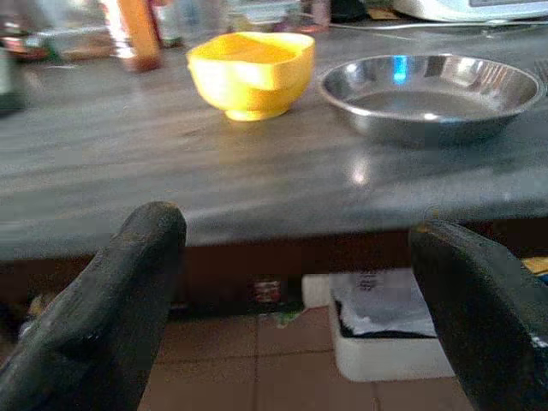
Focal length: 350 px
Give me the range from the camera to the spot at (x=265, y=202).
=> ~20.8 centimetres
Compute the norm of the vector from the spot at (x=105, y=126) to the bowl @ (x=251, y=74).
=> ~16.3 centimetres
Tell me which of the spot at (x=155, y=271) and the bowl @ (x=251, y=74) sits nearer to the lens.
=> The spot at (x=155, y=271)
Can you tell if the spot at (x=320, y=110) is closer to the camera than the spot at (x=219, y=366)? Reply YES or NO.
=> YES
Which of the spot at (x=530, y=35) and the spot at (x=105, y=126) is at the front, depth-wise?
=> The spot at (x=105, y=126)
